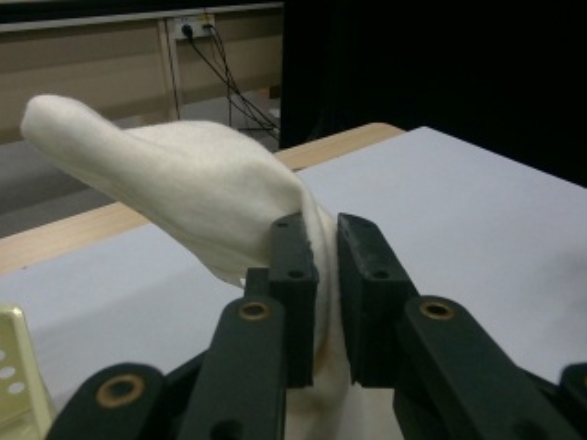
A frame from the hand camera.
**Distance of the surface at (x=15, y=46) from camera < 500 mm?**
no

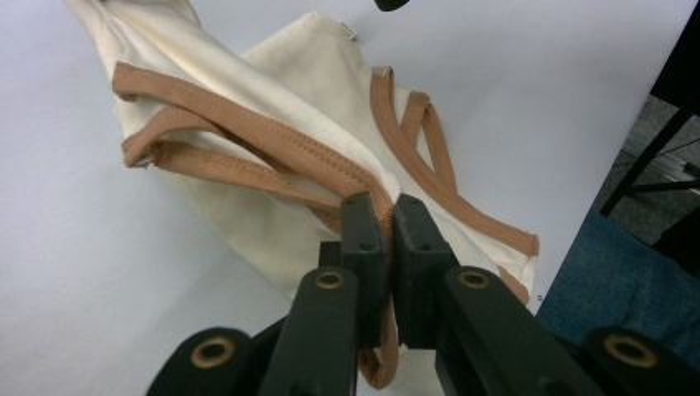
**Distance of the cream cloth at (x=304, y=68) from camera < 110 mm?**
no

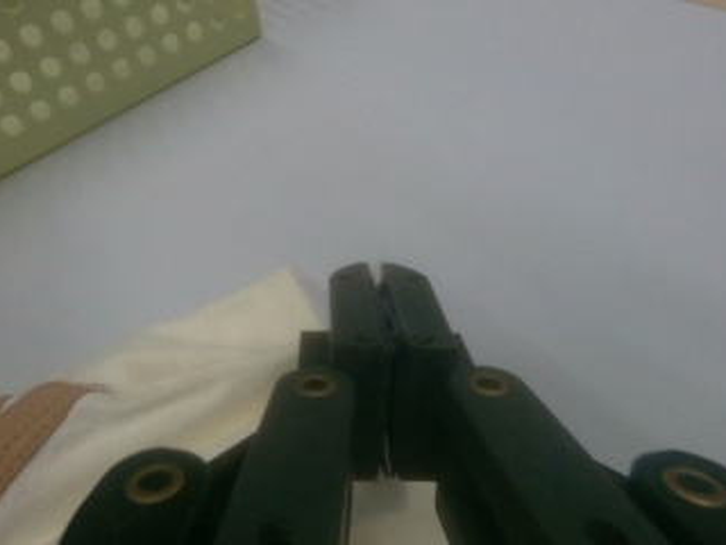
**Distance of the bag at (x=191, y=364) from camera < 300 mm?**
yes

